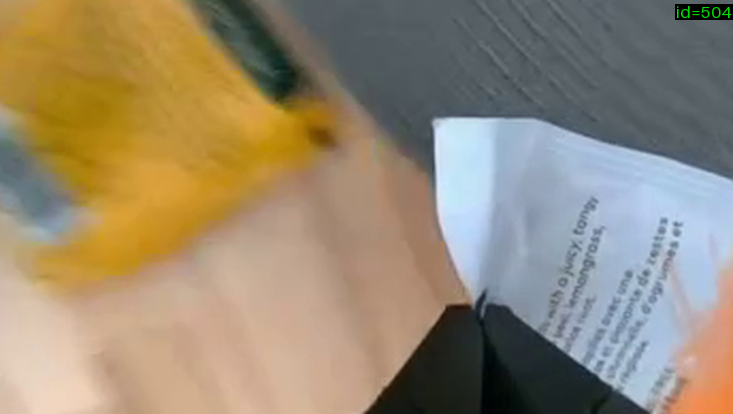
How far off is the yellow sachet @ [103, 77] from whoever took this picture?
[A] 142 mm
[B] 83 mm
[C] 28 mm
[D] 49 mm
A
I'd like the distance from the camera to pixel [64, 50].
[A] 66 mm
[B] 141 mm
B
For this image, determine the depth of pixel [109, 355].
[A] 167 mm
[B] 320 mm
A
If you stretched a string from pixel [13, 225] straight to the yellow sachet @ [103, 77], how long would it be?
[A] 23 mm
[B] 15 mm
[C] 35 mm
C
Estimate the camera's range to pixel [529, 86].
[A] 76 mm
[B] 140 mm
B
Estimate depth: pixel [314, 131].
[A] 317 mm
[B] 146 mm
B
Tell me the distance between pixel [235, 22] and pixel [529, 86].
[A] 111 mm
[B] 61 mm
B
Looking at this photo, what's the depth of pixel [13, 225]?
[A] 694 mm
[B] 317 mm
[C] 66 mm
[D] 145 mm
D
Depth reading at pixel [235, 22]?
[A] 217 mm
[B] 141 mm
B
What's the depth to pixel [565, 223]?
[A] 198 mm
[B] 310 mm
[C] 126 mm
C
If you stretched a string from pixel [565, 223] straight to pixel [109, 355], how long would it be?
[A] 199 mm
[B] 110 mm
B
